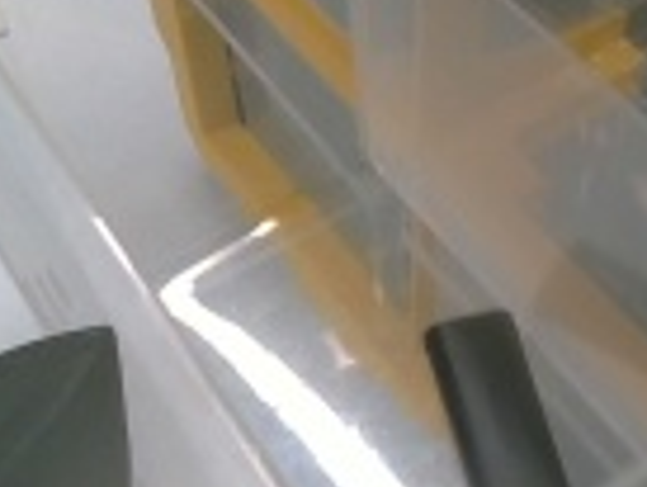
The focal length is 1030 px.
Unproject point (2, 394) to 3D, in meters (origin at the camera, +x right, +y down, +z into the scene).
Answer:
(-0.024, 0.012, 0.083)

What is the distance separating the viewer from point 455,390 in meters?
0.192

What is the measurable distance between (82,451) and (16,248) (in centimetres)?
5.3

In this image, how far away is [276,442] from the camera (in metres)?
0.329

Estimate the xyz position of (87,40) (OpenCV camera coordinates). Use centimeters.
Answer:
(-3.9, -3.4, 18.4)

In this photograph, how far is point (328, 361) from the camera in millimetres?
346

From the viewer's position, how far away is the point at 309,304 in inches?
14.17

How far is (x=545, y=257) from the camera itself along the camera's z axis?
8.31 inches

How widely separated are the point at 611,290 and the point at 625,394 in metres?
0.023

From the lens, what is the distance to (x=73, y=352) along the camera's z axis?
91mm

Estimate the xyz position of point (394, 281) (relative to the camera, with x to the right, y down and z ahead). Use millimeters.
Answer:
(24, 12, 333)

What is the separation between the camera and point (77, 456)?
8.6 cm

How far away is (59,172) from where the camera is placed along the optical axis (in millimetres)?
133

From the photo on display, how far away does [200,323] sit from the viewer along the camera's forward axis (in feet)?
1.177
